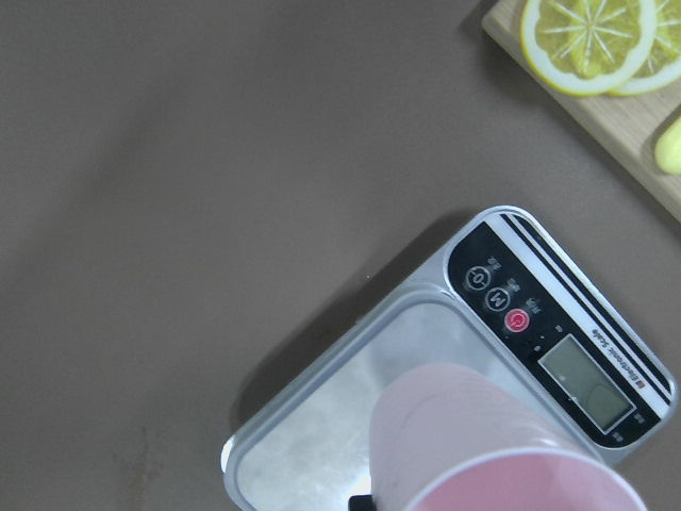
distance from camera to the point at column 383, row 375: 23 centimetres
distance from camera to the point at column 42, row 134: 25 centimetres
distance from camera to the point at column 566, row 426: 24 centimetres
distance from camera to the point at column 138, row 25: 24 centimetres
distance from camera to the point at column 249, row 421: 25 centimetres
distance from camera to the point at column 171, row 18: 24 centimetres
